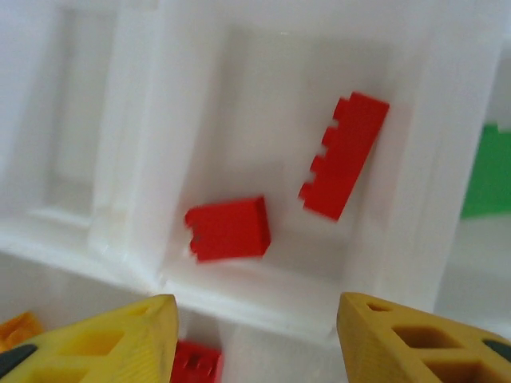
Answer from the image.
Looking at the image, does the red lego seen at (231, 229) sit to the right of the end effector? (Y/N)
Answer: N
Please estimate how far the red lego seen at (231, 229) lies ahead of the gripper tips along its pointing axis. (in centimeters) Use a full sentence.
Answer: Measured along the approach axis, the fingertips are short of the red lego seen at (231, 229) by 7.6 centimeters.
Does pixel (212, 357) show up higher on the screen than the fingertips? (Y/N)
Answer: N.
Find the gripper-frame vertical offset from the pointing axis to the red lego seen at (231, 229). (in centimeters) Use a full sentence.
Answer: The up/down offset of the red lego seen at (231, 229) from the tool axis, in the gripper's frame, is 2.0 centimeters down.
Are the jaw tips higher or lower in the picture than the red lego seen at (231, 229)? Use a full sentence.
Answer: In the picture, the jaw tips appear lower than the red lego seen at (231, 229).
